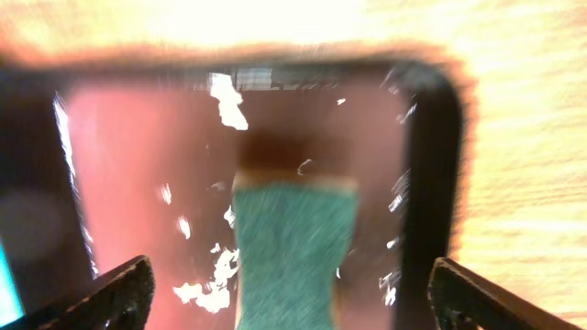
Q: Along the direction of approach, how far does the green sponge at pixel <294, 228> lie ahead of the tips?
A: about 5.4 cm
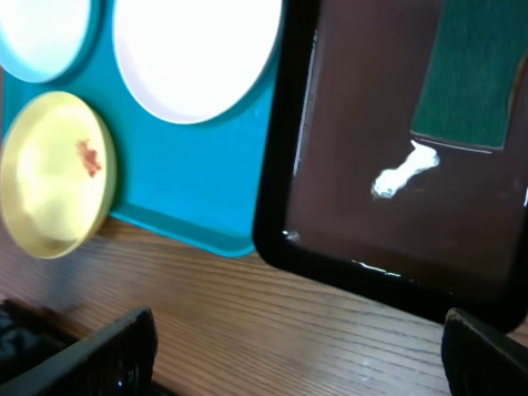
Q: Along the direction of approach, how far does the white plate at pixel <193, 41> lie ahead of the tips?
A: about 28.7 cm
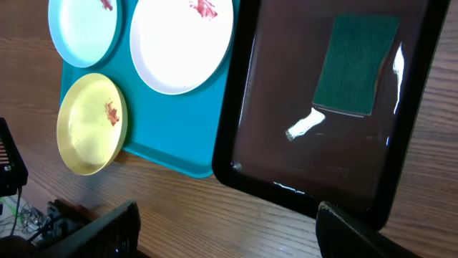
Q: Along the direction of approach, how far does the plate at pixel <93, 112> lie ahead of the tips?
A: about 34.5 cm
